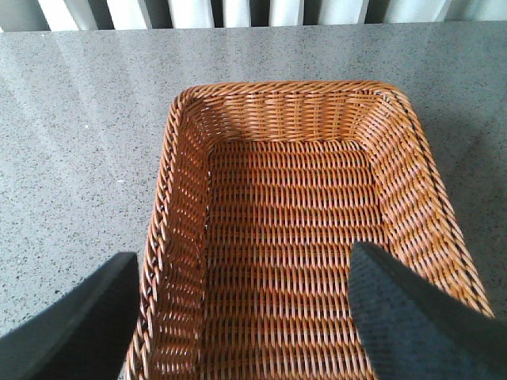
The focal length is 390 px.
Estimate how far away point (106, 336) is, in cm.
8.8
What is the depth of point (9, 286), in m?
0.35
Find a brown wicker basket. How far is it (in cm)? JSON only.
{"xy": [183, 158], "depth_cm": 37.3}
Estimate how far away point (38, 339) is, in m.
0.07
